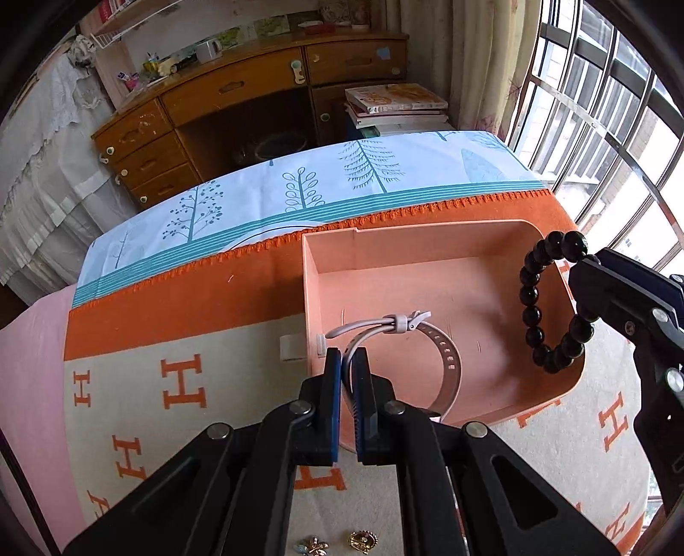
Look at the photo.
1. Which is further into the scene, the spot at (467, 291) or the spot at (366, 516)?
the spot at (467, 291)
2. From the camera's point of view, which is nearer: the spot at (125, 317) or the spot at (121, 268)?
the spot at (125, 317)
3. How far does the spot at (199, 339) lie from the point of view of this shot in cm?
19.2 cm
